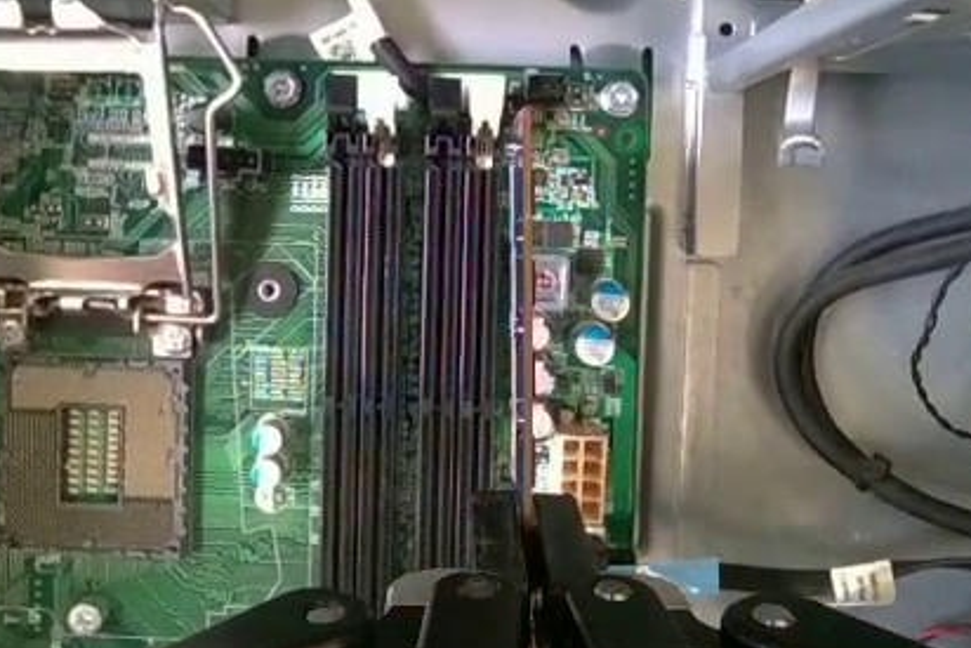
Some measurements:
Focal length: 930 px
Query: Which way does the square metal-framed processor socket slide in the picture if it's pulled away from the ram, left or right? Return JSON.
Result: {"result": "left"}
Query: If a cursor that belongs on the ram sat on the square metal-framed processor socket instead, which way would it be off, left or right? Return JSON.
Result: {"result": "left"}
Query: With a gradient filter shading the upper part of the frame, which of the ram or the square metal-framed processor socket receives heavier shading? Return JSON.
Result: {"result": "the ram"}
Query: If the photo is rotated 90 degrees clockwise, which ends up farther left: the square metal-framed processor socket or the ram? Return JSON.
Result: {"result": "the square metal-framed processor socket"}
